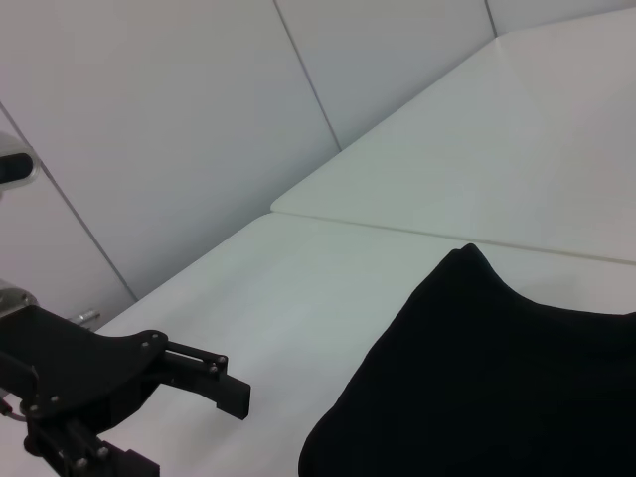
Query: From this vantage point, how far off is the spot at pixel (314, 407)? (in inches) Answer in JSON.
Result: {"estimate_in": 17.1}
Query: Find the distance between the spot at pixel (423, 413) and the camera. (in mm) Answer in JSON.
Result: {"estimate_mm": 375}
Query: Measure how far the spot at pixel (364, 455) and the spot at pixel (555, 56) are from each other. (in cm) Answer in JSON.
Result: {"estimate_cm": 70.8}
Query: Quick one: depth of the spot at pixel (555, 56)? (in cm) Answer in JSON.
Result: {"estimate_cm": 86.9}
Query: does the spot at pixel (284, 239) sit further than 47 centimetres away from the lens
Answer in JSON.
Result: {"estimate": true}
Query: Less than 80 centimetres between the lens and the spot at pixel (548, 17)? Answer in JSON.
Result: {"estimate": false}
